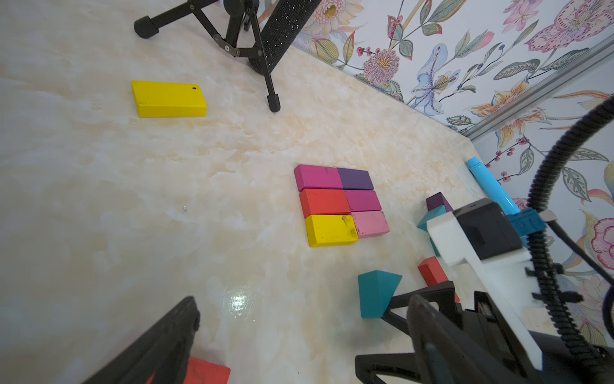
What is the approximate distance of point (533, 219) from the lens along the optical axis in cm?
13.2

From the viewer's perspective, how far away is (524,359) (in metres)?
0.134

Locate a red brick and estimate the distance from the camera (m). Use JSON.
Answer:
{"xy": [205, 370], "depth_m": 0.136}

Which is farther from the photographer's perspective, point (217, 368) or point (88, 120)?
point (88, 120)

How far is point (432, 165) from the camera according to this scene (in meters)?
0.480

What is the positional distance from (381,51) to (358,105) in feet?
0.515

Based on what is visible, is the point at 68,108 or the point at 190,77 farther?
the point at 190,77

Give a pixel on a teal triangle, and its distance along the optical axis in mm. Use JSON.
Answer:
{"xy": [376, 292], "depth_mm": 212}

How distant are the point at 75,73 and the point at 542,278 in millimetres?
386

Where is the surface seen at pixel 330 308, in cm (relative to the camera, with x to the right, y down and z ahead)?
(2.6, 11.1, 21.1)

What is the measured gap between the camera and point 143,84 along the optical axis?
0.664 ft

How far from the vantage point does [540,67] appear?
56.5 centimetres

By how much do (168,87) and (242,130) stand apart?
8.1 centimetres

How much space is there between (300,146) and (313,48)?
0.287 m

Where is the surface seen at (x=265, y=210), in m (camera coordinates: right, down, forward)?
(-0.040, 0.022, 0.225)

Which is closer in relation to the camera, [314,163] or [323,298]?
[323,298]

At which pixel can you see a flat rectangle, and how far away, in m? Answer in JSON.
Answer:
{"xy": [339, 204], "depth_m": 0.261}

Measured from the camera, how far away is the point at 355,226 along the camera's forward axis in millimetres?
259

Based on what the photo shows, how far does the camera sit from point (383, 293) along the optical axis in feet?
0.690

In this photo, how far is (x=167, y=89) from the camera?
0.697 ft
